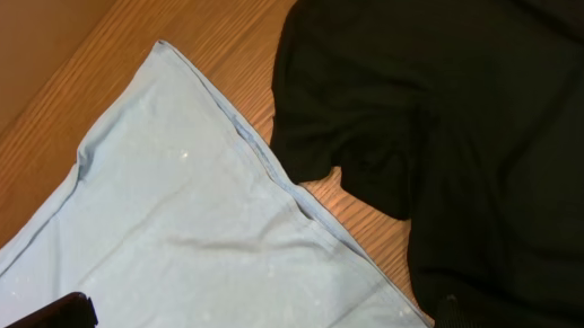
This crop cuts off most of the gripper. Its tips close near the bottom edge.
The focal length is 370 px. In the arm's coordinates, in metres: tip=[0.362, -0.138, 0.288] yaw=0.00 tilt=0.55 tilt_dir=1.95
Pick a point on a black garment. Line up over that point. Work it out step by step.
Black garment: pixel (452, 78)
Where the gripper would land: (327, 234)
Gap right in the image ~ 0.122 m
Gap up in the image ~ 0.153 m
Image right, in the arm's axes = (cos(yaw), sin(yaw)) = (cos(0.00), sin(0.00)) = (1.000, 0.000)
Image up, in the arm's axes = (-sin(yaw), cos(yaw)) = (0.000, 1.000)
Move = gap right * image right + gap up * image up = 0.122 * (1.000, 0.000) + 0.153 * (0.000, 1.000) = (0.122, 0.153) m
Goal = tip + move = (0.362, -0.138) + (0.122, 0.153) = (0.484, 0.015) m
Distance to move = sqrt(0.122**2 + 0.153**2) = 0.196 m
Lined up already (within 0.02 m)? 0.196 >= 0.02, so no
